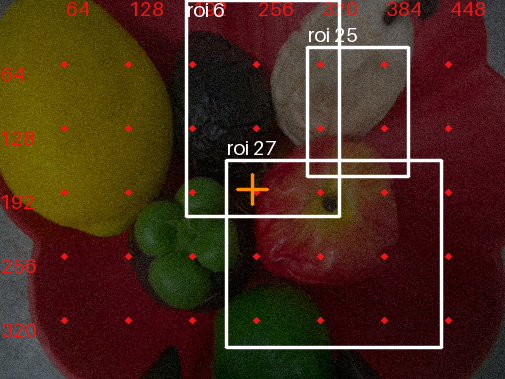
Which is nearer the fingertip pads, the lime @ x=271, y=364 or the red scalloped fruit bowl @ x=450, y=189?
The lime
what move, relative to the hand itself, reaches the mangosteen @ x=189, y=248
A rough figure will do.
27 millimeters to the left, 33 millimeters up, 22 millimeters forward
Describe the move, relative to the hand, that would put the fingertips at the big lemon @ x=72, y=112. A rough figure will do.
64 millimeters to the left, 79 millimeters up, 30 millimeters forward
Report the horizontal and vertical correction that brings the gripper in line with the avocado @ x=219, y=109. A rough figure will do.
17 millimeters to the left, 78 millimeters up
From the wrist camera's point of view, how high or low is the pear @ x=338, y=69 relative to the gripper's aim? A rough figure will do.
92 millimeters up
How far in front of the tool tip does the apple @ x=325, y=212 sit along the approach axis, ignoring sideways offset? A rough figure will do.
27 millimeters
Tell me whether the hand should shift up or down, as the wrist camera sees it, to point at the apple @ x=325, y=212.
Up
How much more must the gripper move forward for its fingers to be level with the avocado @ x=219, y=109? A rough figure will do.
58 millimeters
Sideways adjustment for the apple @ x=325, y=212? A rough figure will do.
27 millimeters to the right
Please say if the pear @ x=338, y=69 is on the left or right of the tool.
Right
